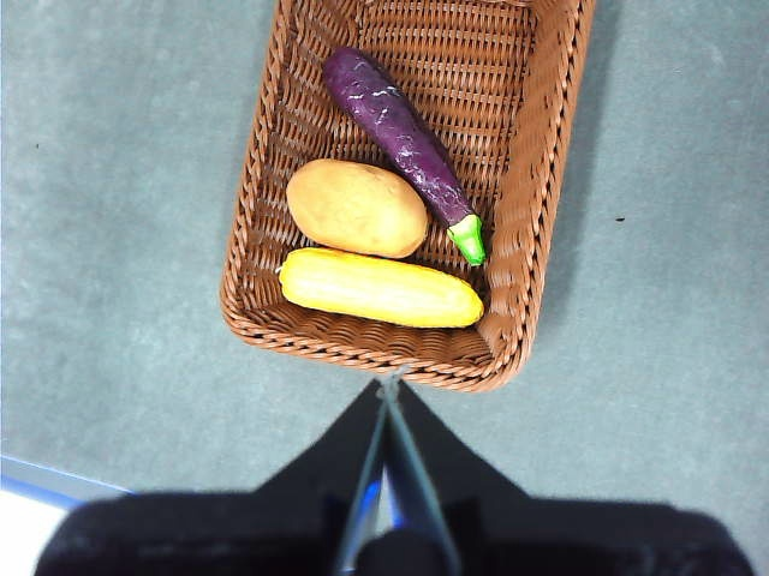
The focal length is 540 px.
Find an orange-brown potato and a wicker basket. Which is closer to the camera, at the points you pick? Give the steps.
Orange-brown potato: pixel (351, 207), depth ≈ 31.9 cm
Wicker basket: pixel (489, 71), depth ≈ 37.7 cm
Depths: 31.9 < 37.7
Answer: orange-brown potato
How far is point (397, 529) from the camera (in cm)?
7.2
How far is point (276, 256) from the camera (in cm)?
36.6
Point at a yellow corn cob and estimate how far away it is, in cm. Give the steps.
Location: (321, 279)
Edges: (280, 271), (482, 308)
Span in the image = √((482 - 280)² + (308 - 271)²) = 205 px
Physical span ≈ 13.0 cm
Distance from the camera = focal length · physical span / span in the image = 540 · 13.0 / 205 = 34.2 cm
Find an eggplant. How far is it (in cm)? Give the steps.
Location: (364, 90)
Edges: (333, 53), (480, 230)
Span in the image = √((480 - 333)² + (230 - 53)²) = 230 px
Physical span ≈ 15.0 cm
Distance from the camera = focal length · physical span / span in the image = 540 · 15.0 / 230 = 35.2 cm
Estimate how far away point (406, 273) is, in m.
0.334
